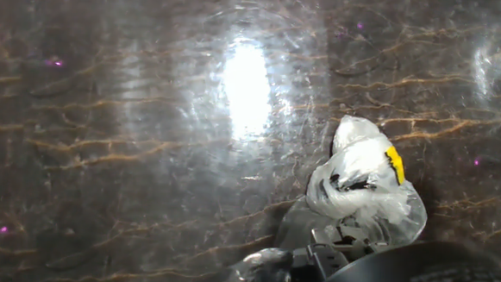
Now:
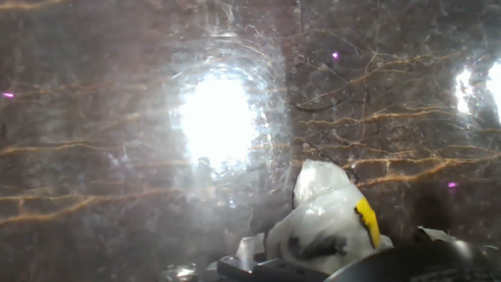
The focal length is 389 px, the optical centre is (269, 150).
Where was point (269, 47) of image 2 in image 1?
[313, 20]
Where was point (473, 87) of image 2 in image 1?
[491, 58]
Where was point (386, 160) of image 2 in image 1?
[412, 120]
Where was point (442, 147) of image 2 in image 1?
[461, 109]
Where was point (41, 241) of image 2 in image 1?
[126, 177]
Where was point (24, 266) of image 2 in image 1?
[113, 196]
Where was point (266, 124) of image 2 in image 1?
[310, 87]
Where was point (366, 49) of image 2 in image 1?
[397, 22]
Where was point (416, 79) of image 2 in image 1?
[440, 50]
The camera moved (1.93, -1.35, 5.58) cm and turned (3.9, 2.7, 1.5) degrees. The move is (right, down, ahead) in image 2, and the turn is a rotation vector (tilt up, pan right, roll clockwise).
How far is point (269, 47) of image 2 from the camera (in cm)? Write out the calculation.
In image 1: (313, 20)
Lens distortion: small
Corrected for the turn = (313, 20) rotated by (-3.9, -2.7, -1.5) degrees = (291, 48)
Shift in x = 291 − 269 = 22 px
Pixels from centre = 291 − 269 = 22 px
Depth = (focal length × move right − pixels from centre × move ahead) ÷ shift = (389 × 1.93 − 22 × 5.58) ÷ 22 = (750.77 − 122.76) ÷ 22 = 628.01 ÷ 22 = 28.5 cm
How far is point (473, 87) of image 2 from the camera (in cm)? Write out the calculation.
In image 1: (491, 58)
Lens distortion: small
Corrected for the turn = (491, 58) rotated by (-3.9, -2.7, -1.5) degrees = (462, 82)
Shift in x = 462 − 473 = -11 px
Pixels from centre = 462 − 269 = 193 px
Depth = (focal length × move right − pixels from centre × move ahead) ÷ shift = (389 × 1.93 − 193 × 5.58) ÷ (-11) = (750.77 − 1076.94) ÷ (-11) = -326.17 ÷ (-11) = 29.7 cm
